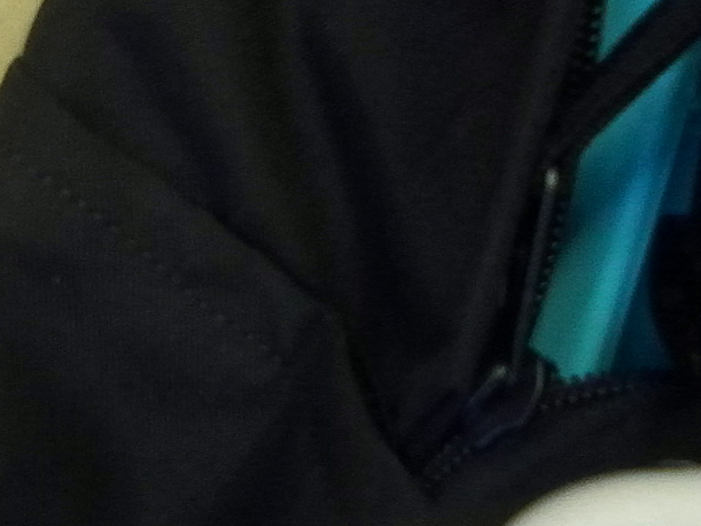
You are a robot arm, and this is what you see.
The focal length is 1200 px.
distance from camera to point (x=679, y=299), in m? Roughly 0.153 meters.
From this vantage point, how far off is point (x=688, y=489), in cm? Roughly 9.3 centimeters.
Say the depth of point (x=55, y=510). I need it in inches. Roughly 8.1 inches.
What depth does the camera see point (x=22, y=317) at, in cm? Roughly 20.6 centimeters.
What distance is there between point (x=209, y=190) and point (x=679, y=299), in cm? Roughly 8.1 centimeters.
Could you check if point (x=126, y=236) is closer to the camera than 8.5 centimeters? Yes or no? No.
